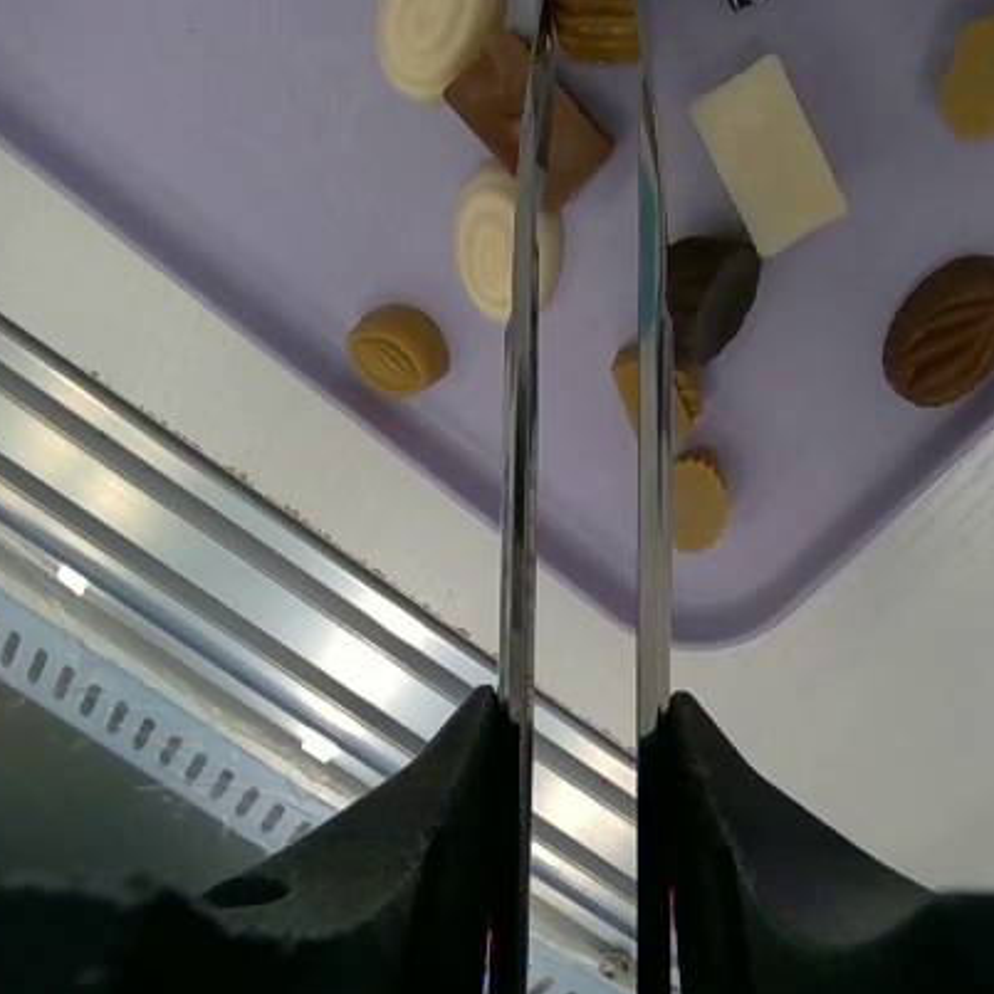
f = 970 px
**After the wrist spins the camera 180 degrees about its viewing axis, where does the lilac tray @ (233,129) appear, left or right?
a: left
b: right**
b

**To set a sponge in the same half of the image as the part of the lilac tray @ (233,129), should the robot put it in the left or right half?
a: right
b: left**
b

